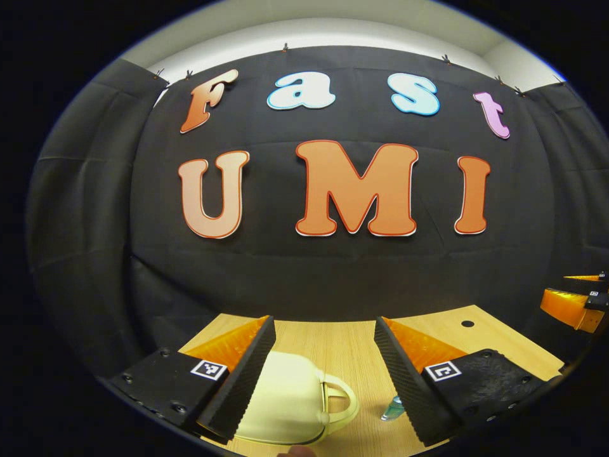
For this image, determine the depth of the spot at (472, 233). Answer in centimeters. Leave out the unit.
50.3
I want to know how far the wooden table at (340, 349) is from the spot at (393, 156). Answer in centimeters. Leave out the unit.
70.1
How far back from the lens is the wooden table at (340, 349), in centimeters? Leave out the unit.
52.1
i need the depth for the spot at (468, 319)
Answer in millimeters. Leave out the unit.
481
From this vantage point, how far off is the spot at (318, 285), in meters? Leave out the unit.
0.650
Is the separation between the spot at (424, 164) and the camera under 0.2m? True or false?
False.
